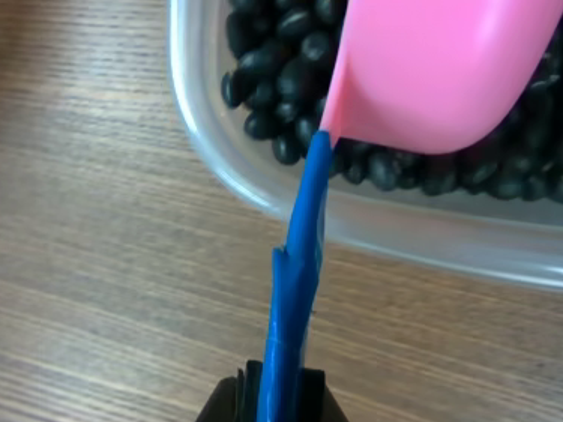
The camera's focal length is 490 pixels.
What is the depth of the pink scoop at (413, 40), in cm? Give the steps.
Physical size ≈ 4.3 cm
Endpoints: (344, 29), (539, 60)
Apparent size = √((539 - 344)² + (60 - 29)²) = 197 px
Distance from the camera = focal length · physical size / apparent size = 490 · 4.3 / 197 = 10.7 cm
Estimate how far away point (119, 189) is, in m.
0.205
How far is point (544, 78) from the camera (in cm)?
12.5
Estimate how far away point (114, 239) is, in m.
0.209
